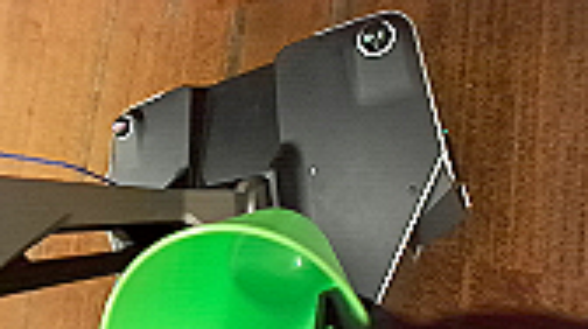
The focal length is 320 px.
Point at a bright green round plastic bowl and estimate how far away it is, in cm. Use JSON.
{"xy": [236, 274], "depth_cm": 17.9}
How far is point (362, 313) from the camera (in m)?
0.108
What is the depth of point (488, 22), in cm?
64.7
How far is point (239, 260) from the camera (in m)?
0.178
